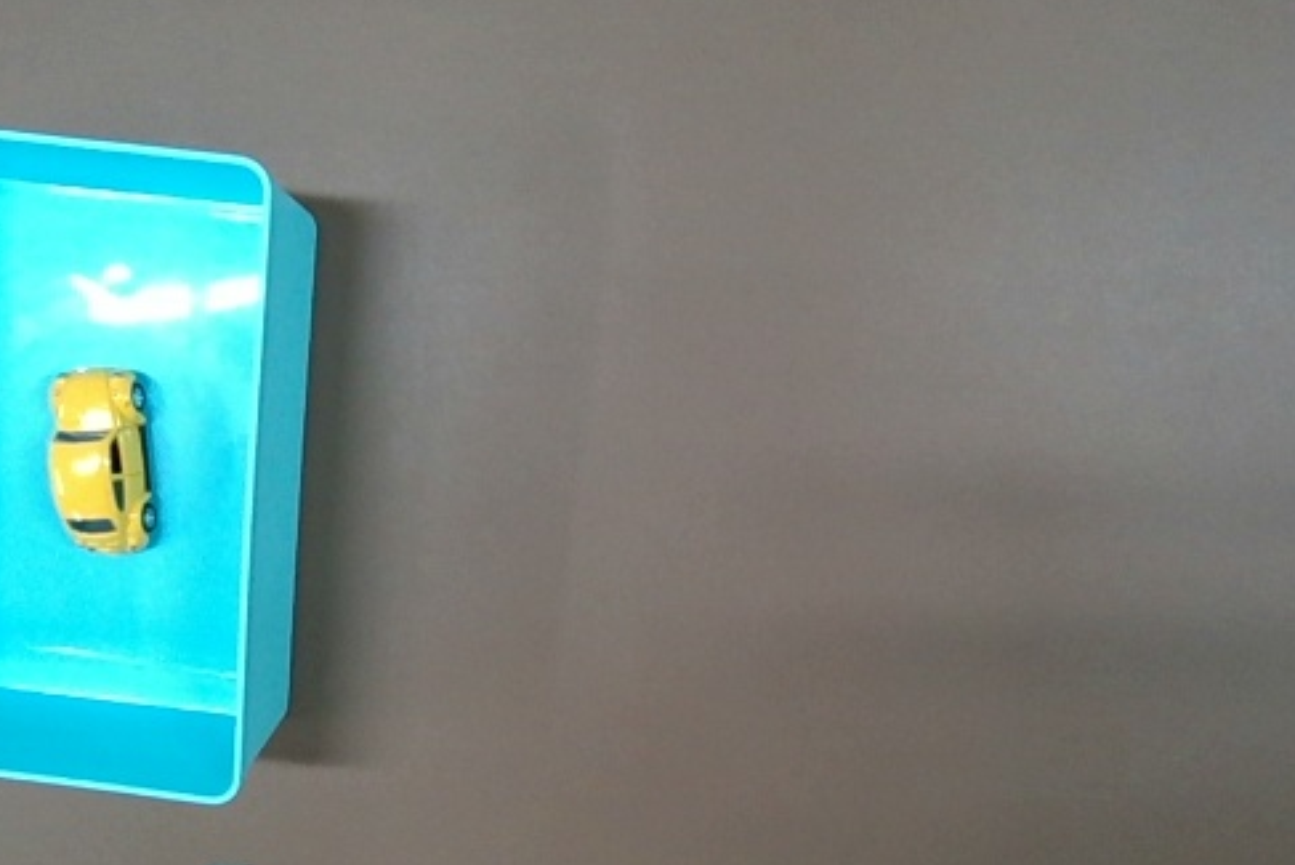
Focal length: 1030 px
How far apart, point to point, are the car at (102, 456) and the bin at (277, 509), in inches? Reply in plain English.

A straight line from the car at (102, 456) to the bin at (277, 509) would be 4.2 inches long.

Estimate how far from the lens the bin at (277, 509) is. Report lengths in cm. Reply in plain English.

In camera coordinates, the bin at (277, 509) has a depth of 55.7 centimetres.

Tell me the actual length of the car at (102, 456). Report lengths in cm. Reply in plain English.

Lengthwise, the car at (102, 456) comes in at around 10.3 centimetres.

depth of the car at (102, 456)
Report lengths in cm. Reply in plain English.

The range from the camera to the car at (102, 456) is 56.8 centimetres.

